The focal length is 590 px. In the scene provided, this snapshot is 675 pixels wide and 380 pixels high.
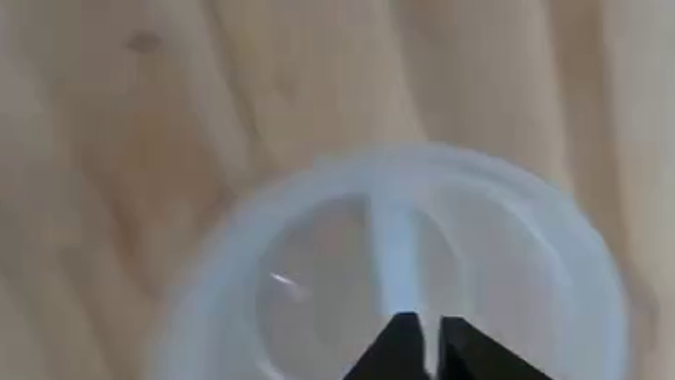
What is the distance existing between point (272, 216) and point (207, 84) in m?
0.039

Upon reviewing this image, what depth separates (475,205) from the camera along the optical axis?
17.7 centimetres

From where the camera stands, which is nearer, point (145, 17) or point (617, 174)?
point (145, 17)

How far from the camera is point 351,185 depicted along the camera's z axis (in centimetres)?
16.8

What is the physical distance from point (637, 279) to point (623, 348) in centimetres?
2.5

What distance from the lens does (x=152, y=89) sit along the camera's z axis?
15.3 cm

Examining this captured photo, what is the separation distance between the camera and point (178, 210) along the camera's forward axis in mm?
159

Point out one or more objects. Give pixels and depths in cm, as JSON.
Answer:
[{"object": "thin pale packet", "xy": [395, 263], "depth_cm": 17.5}, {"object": "cup", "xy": [209, 308], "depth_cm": 16.7}]

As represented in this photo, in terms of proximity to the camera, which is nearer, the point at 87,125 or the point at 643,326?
the point at 87,125

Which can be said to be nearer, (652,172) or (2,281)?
(2,281)

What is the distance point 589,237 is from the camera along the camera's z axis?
182mm

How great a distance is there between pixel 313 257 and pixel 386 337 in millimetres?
78

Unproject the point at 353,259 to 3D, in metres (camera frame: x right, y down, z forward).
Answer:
(0.005, 0.021, 0.172)

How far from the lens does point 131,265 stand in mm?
159

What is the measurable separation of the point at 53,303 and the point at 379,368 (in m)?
0.111

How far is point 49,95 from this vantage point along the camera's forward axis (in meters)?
0.150

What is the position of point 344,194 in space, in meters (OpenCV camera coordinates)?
(0.002, 0.002, 0.168)

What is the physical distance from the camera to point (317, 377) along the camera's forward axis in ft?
0.576
